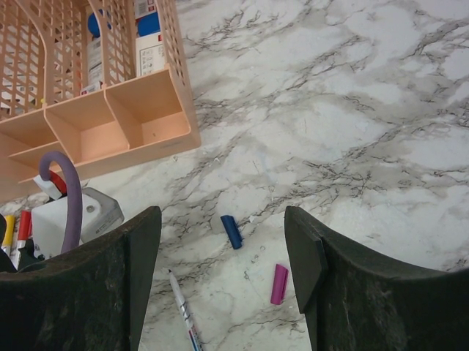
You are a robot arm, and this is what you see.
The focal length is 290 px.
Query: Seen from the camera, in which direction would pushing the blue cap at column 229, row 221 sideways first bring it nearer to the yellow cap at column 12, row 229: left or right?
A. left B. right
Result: A. left
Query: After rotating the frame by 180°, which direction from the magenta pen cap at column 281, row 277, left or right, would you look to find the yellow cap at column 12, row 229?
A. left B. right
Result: B. right
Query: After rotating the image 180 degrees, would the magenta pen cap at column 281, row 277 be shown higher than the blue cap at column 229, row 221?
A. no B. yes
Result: B. yes
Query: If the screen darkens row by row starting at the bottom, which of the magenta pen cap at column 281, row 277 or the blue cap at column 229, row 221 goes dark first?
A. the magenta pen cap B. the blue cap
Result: A. the magenta pen cap
